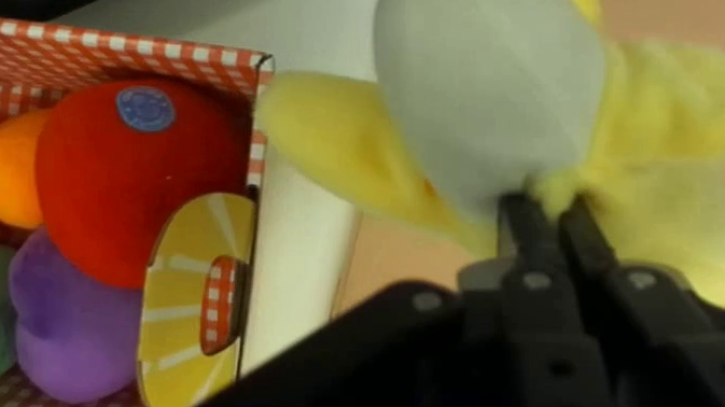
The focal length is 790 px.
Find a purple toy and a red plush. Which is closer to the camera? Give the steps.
Purple toy: at (75, 314), depth ~ 32.1 cm
Red plush: at (143, 137), depth ~ 29.0 cm
Comparison: 29.0 < 32.1
Answer: red plush
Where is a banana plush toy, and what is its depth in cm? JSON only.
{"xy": [516, 104], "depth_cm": 14.6}
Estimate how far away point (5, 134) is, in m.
0.349
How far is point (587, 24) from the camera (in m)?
0.158
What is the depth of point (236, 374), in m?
0.289
